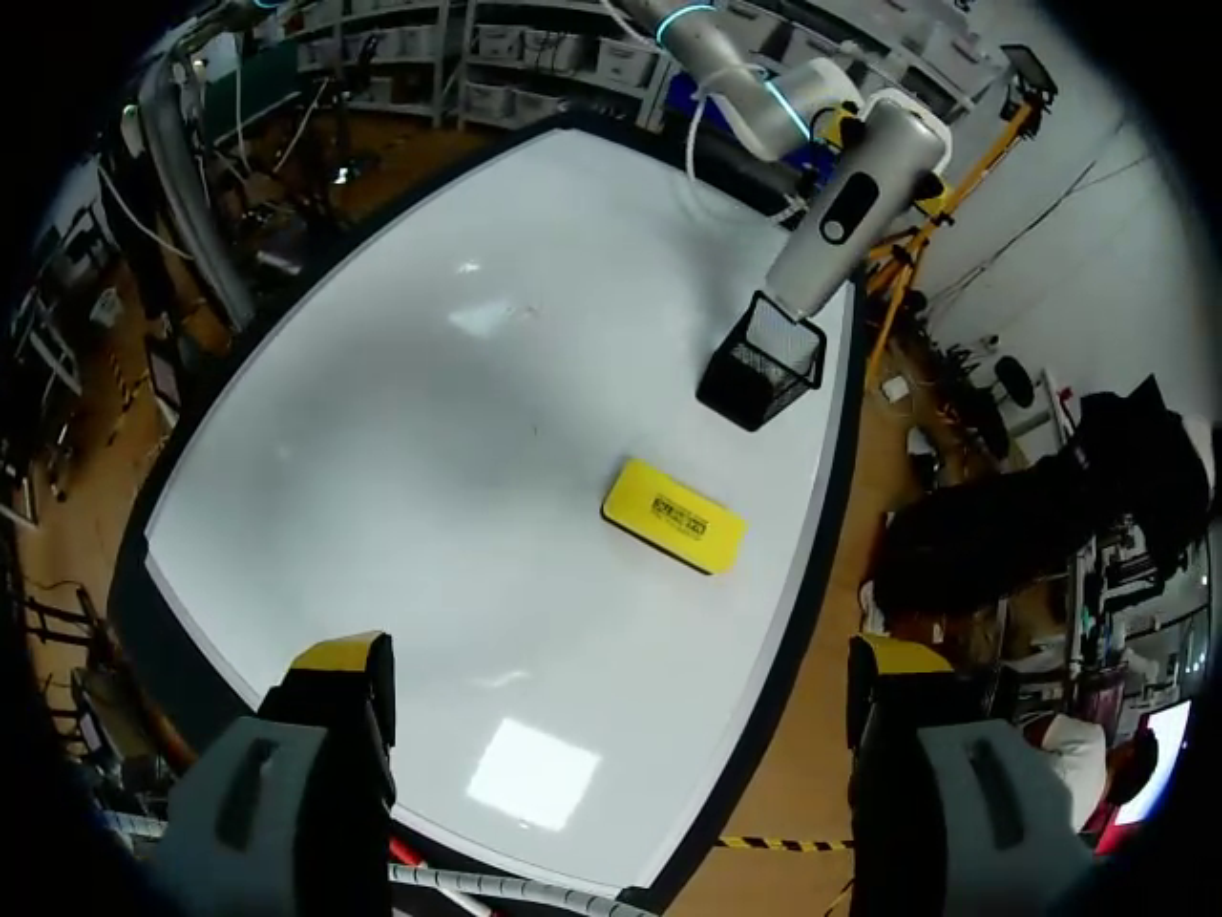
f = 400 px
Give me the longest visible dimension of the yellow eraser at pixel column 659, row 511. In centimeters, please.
My estimate is 10.8 centimeters.

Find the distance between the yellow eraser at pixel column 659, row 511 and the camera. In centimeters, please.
I'd say 30.1 centimeters.

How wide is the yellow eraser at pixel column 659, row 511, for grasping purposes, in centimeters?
5.3 centimeters

